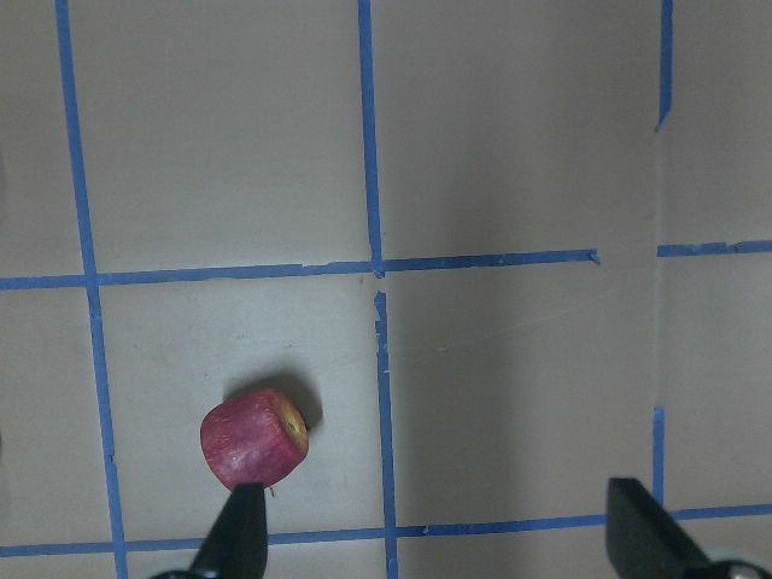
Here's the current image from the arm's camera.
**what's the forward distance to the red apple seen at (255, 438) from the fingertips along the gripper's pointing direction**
26.9cm or so.

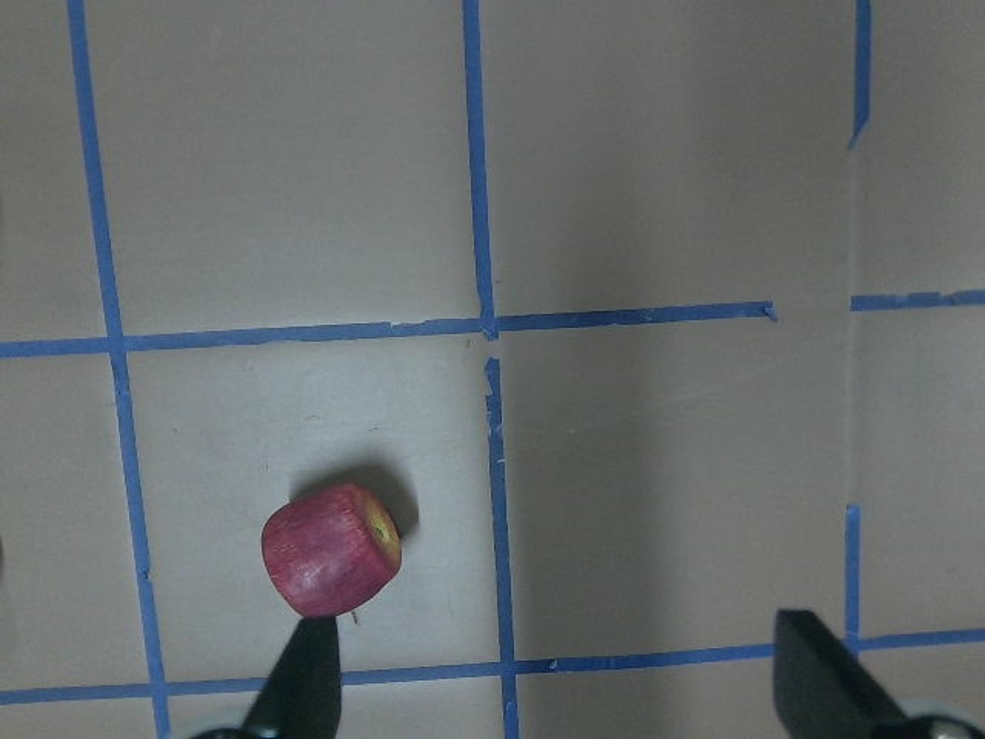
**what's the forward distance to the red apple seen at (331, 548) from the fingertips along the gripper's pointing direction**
25.6cm or so.

